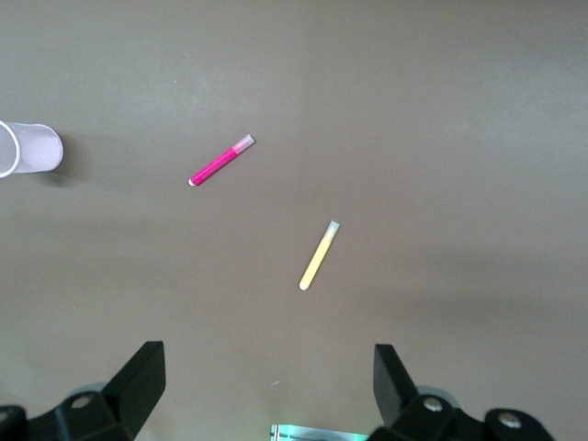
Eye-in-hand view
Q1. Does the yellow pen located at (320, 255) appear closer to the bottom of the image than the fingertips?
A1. No.

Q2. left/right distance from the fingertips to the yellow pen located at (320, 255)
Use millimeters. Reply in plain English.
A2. To line the gripper up with the yellow pen located at (320, 255), it needs to move 56 millimeters to the right.

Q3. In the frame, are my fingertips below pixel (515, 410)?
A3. No.

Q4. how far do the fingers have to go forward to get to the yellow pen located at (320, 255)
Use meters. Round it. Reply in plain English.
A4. Along the gripper's pointing direction, the yellow pen located at (320, 255) lies ahead of the fingertips by 0.44 meters.

